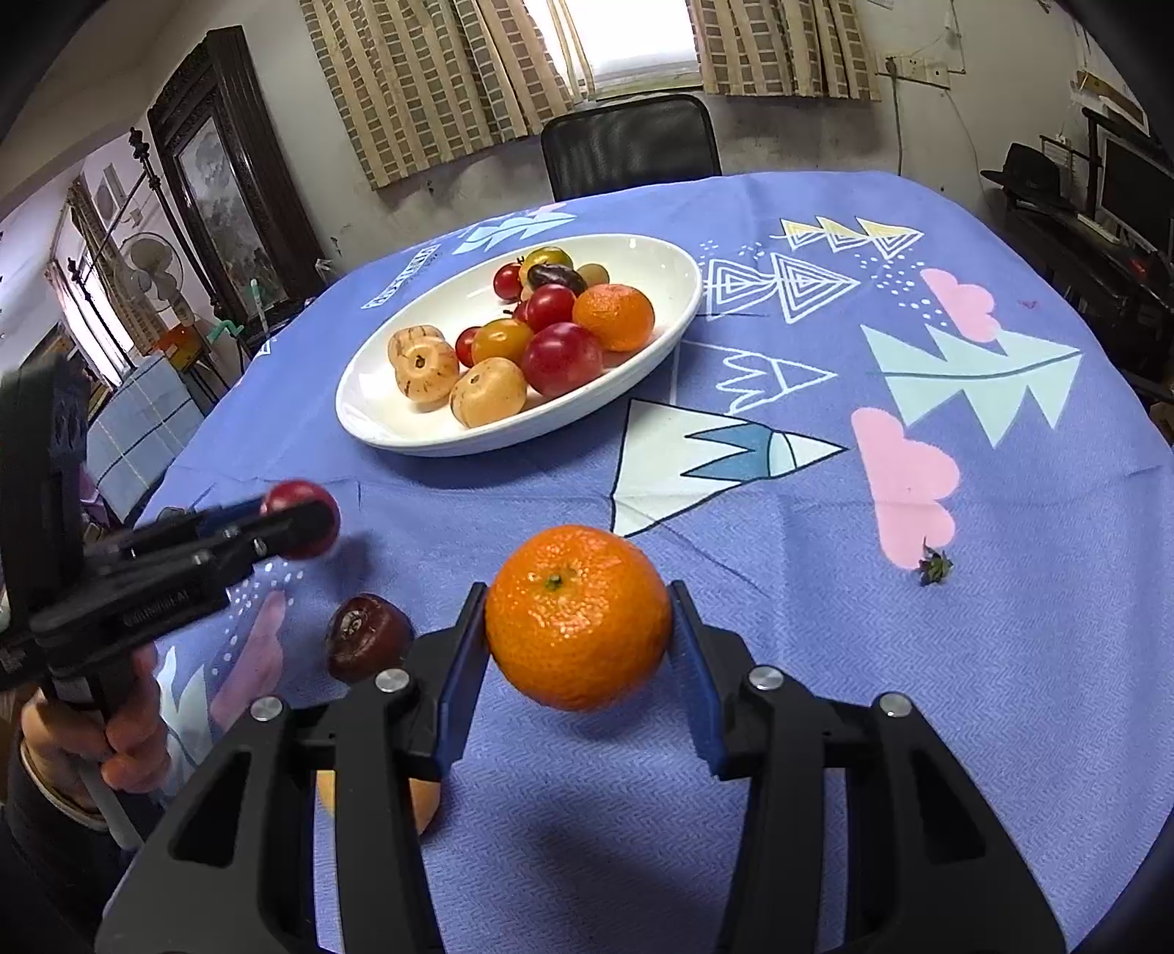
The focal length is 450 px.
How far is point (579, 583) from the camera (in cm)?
9.6
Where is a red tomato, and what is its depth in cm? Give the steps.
Pixel: (564, 356)
Edges: (525, 377), (596, 339)
Apparent size = sqrt((596 - 525)^2 + (377 - 339)^2) = 81 px
Actual size: about 4.1 cm
Depth = focal length * actual size / apparent size = 450 * 4.1 / 81 = 22.8 cm
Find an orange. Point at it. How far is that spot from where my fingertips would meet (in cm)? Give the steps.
Where the fingertips would meet: at (585, 603), depth: about 12.9 cm
Orange: at (577, 610), depth: about 9.2 cm
Forward = object depth - fingertip depth = 9.2 - 12.9 = -3.7 cm
Right of the fingertips: about -0.2 cm
Down from the fingertips: about -0.9 cm
Distance = sqrt(forward^2 + right^2 + down^2) = sqrt((-3.7)^2 + (-0.2)^2 + (-0.9)^2) = 3.8 cm
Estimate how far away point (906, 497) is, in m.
0.151
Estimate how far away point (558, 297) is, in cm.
24.7
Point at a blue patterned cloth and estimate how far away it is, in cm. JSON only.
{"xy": [878, 385], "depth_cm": 19.4}
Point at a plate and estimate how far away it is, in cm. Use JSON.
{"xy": [373, 409], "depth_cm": 27.8}
